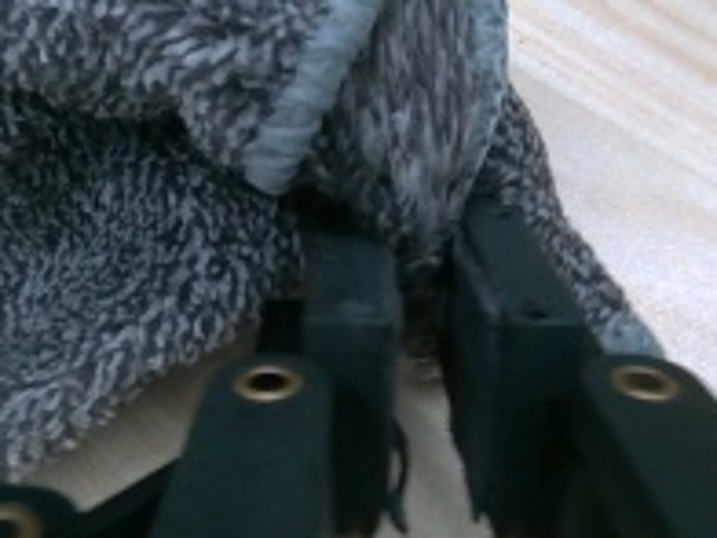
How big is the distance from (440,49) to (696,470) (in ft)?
0.155

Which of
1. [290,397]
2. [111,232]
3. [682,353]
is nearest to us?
[290,397]

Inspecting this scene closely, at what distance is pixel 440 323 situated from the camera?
0.095 m

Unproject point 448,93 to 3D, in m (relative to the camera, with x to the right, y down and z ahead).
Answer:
(0.010, -0.019, 0.085)

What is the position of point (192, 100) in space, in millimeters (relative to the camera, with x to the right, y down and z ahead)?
(-16, -16, 76)

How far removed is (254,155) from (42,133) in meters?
0.027

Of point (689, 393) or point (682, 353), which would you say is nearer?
point (689, 393)

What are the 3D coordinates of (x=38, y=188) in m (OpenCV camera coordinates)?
(-0.038, -0.010, 0.092)

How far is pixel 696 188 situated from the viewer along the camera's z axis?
0.139m

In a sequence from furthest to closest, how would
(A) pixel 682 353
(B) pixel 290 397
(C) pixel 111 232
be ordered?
(A) pixel 682 353, (C) pixel 111 232, (B) pixel 290 397

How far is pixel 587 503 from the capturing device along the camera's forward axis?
0.074 meters

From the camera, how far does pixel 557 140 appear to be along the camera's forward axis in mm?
141

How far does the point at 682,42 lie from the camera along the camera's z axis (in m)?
0.150

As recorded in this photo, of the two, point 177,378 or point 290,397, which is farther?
point 177,378

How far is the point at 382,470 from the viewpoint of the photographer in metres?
0.079

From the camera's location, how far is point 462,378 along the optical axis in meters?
0.087

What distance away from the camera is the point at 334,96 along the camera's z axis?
0.258ft

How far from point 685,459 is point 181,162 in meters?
0.061

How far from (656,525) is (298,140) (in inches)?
1.81

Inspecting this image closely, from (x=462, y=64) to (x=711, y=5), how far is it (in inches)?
3.75

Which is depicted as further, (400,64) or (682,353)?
(682,353)

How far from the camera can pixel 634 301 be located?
13.1 centimetres

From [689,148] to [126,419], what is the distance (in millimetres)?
105
